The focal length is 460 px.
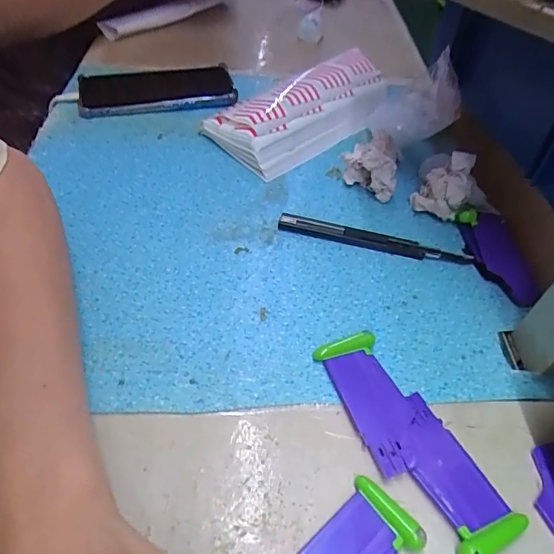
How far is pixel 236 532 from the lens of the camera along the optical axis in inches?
9.41

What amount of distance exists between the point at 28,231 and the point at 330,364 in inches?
8.30

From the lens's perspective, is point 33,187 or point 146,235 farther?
point 146,235

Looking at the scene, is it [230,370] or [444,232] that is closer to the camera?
[230,370]

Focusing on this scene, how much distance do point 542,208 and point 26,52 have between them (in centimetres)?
64.4

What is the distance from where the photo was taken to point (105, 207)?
38.9 centimetres

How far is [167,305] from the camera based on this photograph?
32.8cm

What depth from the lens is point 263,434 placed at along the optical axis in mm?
272

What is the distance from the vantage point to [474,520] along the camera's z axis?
9.59 inches

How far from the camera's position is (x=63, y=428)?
0.735 ft

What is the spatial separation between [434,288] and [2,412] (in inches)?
11.61

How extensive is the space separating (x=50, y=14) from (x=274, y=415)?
1.930 ft

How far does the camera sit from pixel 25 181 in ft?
1.00

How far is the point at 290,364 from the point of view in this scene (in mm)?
304

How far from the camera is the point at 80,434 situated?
0.745ft

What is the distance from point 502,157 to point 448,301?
0.19 metres

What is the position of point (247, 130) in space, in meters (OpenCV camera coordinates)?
(-0.027, -0.136, 0.422)

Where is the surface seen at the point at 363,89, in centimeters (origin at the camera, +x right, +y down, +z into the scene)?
(9.7, -21.1, 51.0)

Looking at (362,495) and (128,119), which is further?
(128,119)

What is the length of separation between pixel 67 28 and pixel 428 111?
466 millimetres

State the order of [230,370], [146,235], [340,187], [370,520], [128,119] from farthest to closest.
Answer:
1. [128,119]
2. [340,187]
3. [146,235]
4. [230,370]
5. [370,520]

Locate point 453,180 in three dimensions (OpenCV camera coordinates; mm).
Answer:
(148, -81, 381)

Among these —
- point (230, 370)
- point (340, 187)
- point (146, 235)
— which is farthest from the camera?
point (340, 187)
